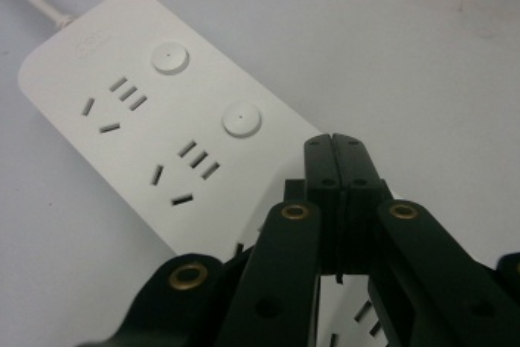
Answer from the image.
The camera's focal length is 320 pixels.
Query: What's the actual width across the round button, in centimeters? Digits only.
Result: 1.5
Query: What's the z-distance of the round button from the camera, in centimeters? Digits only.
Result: 12.4
